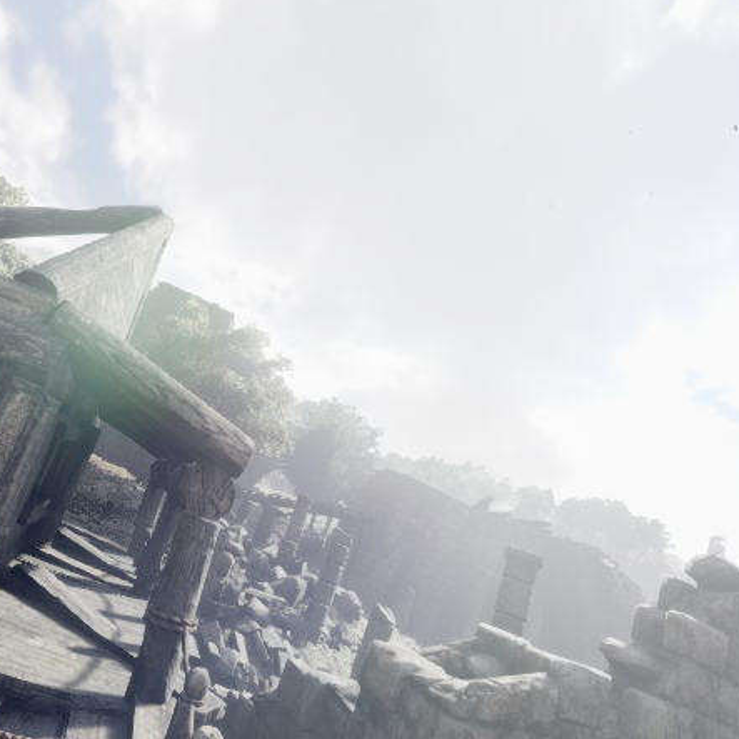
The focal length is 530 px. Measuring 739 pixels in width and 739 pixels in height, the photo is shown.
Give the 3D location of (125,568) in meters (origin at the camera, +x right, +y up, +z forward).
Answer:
(-4.77, -3.87, 10.50)

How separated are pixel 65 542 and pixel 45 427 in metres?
6.80

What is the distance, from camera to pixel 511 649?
5.14 metres

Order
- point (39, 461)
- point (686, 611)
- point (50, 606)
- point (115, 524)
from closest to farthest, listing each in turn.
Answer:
point (686, 611) < point (50, 606) < point (39, 461) < point (115, 524)

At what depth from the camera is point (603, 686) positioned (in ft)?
14.4

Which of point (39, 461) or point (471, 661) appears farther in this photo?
point (39, 461)

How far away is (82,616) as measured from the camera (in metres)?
6.57

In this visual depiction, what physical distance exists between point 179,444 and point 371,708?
12.5 feet

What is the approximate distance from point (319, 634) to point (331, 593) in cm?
100

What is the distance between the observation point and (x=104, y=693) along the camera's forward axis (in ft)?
16.5

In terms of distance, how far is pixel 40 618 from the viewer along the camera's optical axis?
628 centimetres

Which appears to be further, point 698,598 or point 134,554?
point 134,554

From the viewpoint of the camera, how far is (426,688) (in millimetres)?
4237

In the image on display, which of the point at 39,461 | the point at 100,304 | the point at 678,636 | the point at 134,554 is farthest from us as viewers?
the point at 134,554

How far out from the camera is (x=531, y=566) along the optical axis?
27.1 feet

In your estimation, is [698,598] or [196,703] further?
[698,598]

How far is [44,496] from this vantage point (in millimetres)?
8371

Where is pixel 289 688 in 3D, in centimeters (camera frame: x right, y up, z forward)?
(-98, -387, 662)

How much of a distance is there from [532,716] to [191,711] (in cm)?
254

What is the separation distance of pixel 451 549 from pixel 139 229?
23.2 m

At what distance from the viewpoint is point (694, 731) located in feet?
17.4

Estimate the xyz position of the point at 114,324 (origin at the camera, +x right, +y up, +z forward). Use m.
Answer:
(-4.70, 0.84, 9.72)

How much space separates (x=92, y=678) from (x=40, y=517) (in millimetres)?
3833
